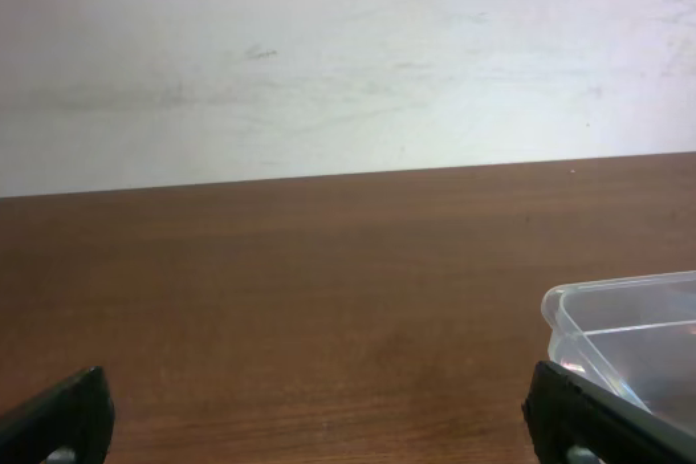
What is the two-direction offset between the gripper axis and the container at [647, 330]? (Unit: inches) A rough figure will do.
You'd move 8 in right and 4 in down.

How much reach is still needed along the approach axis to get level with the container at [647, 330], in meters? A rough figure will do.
Around 0.13 m forward.

